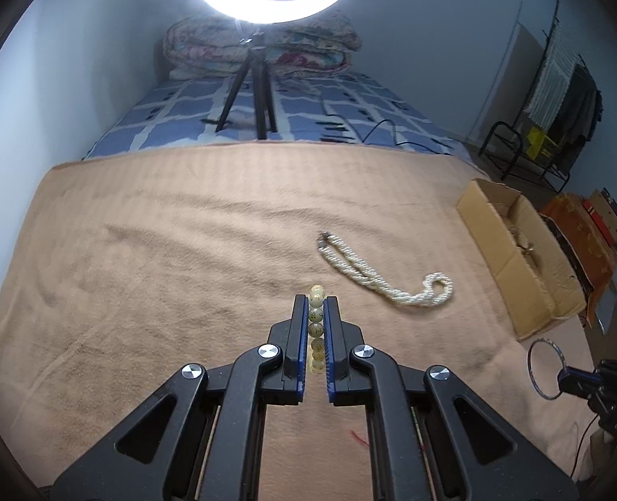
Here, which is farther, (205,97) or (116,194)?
(205,97)

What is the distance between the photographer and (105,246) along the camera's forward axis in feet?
0.679

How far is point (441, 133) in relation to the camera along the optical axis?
657 mm

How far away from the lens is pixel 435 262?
0.273 m

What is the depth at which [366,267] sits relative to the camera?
242 millimetres

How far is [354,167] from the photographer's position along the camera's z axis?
0.364 metres

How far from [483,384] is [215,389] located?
0.256 metres

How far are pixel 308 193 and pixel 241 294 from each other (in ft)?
0.522

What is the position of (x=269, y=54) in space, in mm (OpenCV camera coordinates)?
(-149, -712, 681)

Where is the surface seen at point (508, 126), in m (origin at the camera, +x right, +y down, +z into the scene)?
(1.449, -0.886, 1.170)

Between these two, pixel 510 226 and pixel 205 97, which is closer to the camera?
pixel 510 226

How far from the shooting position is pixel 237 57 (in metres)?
0.656

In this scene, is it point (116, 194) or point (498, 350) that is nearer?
point (498, 350)

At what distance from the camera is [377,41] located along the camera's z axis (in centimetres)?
102.8

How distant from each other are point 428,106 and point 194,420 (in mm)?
1984

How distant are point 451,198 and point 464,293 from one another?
0.199 m

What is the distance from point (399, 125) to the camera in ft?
1.968

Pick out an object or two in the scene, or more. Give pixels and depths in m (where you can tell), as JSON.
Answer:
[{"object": "tripod", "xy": [259, 95], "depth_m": 0.331}, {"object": "yellow-green bead bracelet", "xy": [316, 313]}, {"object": "twisted white pearl necklace", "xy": [373, 279]}, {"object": "rack", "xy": [553, 108]}]
